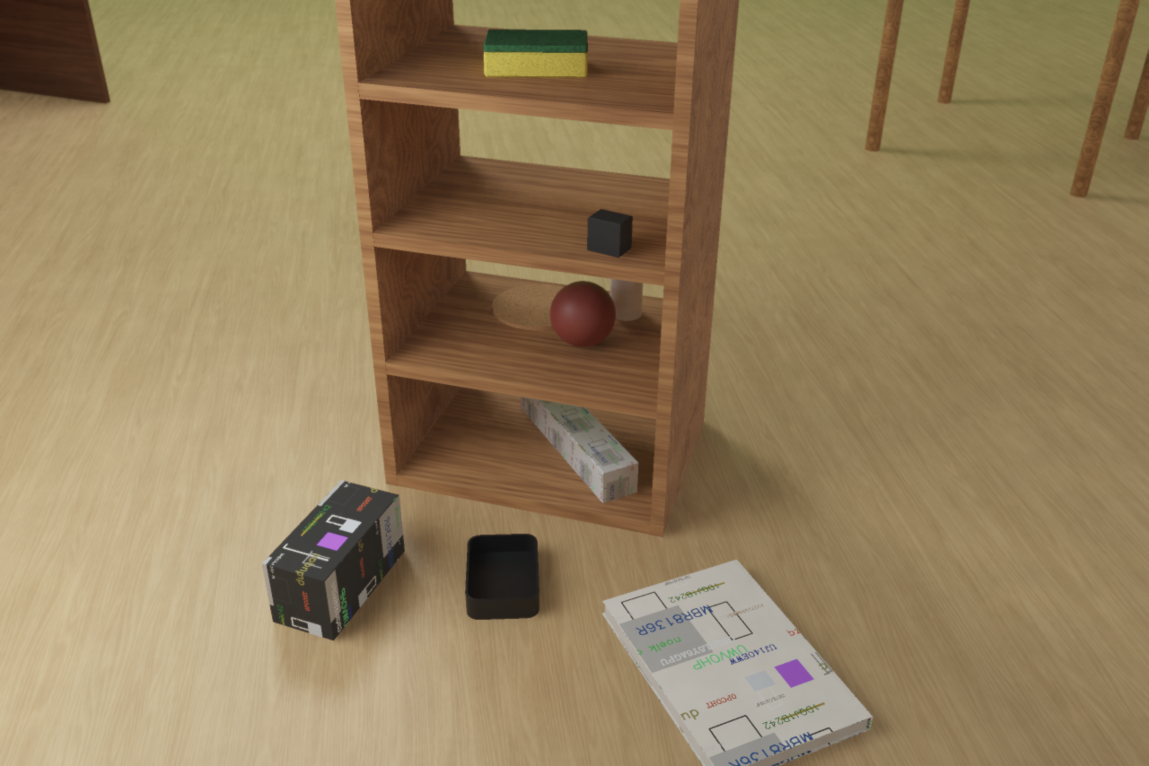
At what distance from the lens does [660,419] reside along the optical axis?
1010 mm

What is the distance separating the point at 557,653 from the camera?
3.103ft

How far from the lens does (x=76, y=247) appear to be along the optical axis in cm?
166.0

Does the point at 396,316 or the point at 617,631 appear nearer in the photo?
the point at 617,631

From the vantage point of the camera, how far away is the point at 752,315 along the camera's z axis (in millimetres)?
1486

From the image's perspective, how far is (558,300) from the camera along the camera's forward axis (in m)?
1.070

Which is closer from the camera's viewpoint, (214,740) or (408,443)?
(214,740)

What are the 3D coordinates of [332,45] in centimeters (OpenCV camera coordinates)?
(-60.3, -84.3, 269.0)

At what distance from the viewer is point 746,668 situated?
2.988ft

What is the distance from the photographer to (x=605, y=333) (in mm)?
1075

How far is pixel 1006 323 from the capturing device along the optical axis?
1472mm

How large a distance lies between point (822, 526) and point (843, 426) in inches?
7.60

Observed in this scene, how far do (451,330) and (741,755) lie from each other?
52.0 centimetres

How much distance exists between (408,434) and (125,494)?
0.990 feet

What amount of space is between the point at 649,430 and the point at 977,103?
4.919ft

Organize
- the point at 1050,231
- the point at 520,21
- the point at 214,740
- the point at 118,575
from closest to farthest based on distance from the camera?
the point at 214,740 → the point at 118,575 → the point at 1050,231 → the point at 520,21

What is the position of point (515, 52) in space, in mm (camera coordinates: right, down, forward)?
(-51, -285, 929)
